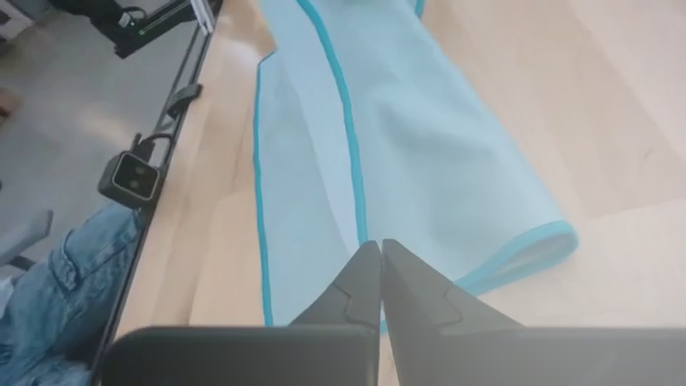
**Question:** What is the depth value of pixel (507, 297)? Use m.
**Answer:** 0.178

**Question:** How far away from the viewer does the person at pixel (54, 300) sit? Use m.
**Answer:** 0.708

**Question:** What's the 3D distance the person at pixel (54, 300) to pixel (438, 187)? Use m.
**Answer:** 0.853

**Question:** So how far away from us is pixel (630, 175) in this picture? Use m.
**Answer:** 0.179

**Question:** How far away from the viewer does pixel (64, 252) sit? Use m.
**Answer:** 0.731

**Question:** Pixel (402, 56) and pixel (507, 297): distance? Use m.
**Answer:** 0.202

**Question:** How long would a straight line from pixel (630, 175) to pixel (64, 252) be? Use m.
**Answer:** 0.938

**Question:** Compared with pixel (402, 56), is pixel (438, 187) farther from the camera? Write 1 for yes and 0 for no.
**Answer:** 0

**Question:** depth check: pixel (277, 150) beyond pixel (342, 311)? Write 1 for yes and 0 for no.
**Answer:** 1

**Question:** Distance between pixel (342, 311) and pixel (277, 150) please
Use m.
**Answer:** 0.277

